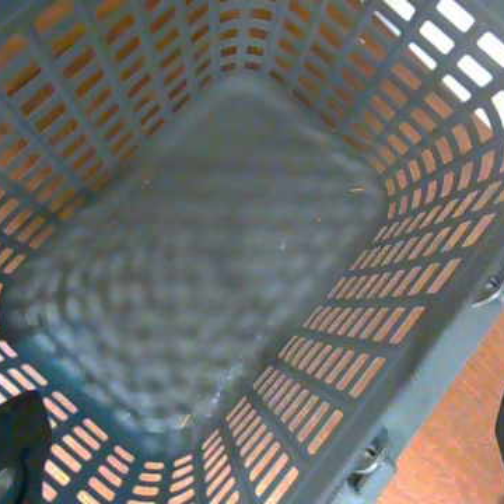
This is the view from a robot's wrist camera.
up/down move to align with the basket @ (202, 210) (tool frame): 9 centimetres down
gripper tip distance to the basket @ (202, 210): 38 centimetres
